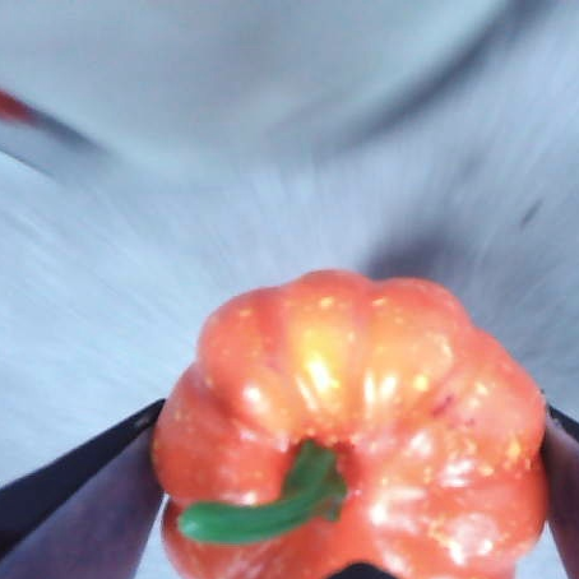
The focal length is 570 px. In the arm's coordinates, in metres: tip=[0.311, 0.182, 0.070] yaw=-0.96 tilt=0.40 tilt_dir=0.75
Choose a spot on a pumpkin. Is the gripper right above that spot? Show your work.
Pumpkin: at (355, 447)
Spot straight below the gripper: (351, 415)
Offset right in the picture ~ 0.003 m
Offset up in the picture ~ 0.000 m
Picture right, in the arm's axes = (cos(yaw), sin(yaw)) = (cos(-0.96), sin(-0.96)) = (0.574, -0.819)
Picture up, in the arm's axes = (-sin(yaw), cos(yaw)) = (0.819, 0.574)
Move = offset right * picture right + offset up * picture up = 0.003 * (0.574, -0.819) + 0.000 * (0.819, 0.574) = (0.002, -0.002) m
New position = tip + move = (0.311, 0.182) + (0.002, -0.002) = (0.313, 0.180) m
Distance to move = sqrt(0.002**2 + (-0.002)**2) = 0.003 m
Lined up (within 0.02 m)? 0.003 < 0.02, so yes
